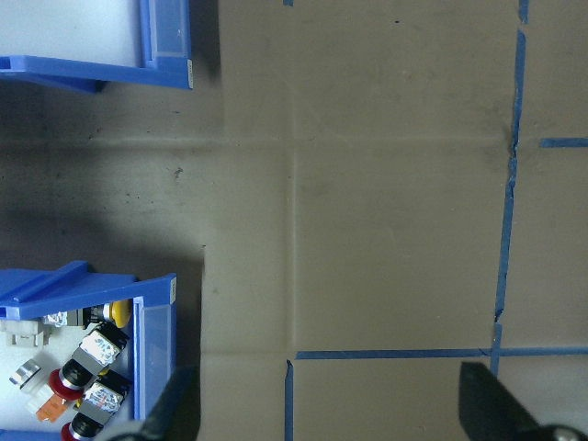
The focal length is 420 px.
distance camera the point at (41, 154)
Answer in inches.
17 in
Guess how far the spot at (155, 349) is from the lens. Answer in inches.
16 in
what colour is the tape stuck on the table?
the tape is blue.
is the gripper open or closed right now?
it's open
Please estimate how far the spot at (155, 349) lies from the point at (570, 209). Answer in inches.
18 in
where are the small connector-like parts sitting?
they're in the bin at the bottom left.
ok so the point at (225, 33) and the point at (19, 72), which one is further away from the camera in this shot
the point at (225, 33)
